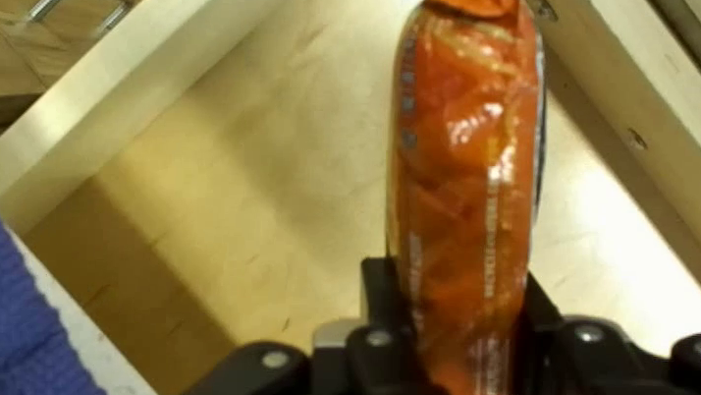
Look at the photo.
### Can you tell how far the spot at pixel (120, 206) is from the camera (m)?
Around 0.31 m

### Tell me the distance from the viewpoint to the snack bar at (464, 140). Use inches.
Around 5 in

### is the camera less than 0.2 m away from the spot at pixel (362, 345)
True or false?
True

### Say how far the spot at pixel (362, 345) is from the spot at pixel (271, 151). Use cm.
Around 19 cm

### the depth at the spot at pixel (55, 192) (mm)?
Around 276 mm

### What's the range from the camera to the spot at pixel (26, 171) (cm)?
Around 21 cm

